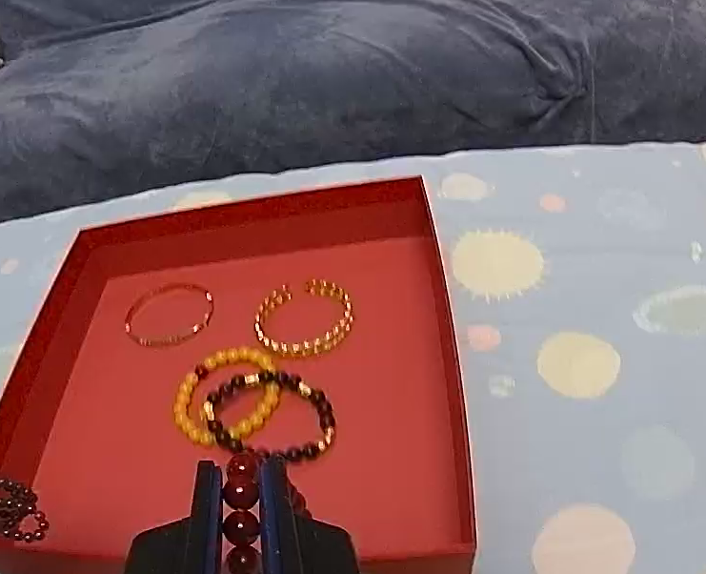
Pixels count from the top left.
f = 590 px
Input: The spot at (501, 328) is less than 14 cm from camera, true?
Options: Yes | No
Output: No
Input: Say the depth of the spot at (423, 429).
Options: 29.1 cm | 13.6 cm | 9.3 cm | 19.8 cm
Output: 29.1 cm
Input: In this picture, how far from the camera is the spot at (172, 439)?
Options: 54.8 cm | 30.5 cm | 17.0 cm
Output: 30.5 cm
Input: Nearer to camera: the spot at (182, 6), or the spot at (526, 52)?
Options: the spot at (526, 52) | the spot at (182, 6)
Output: the spot at (526, 52)
